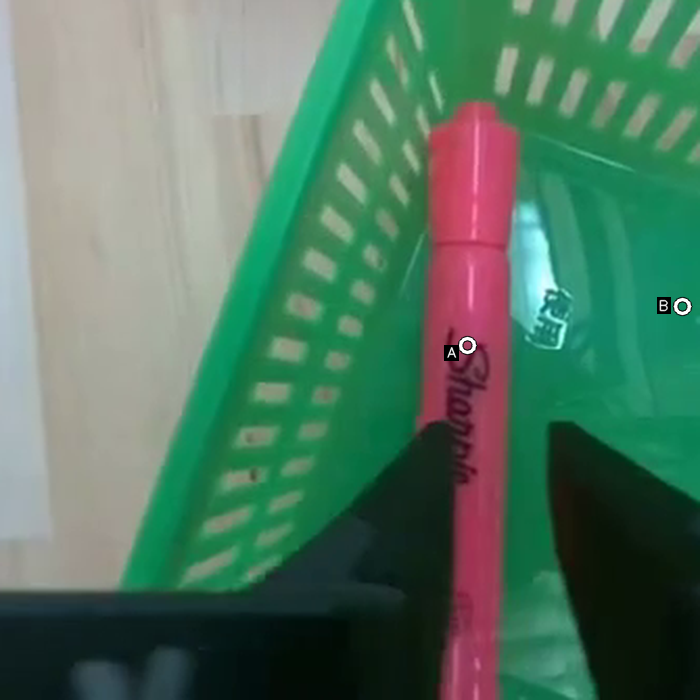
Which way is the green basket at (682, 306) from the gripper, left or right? Right
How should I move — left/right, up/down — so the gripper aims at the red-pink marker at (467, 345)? Left: 5 millimetres, up: 17 millimetres
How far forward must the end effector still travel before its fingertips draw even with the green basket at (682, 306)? About 41 millimetres
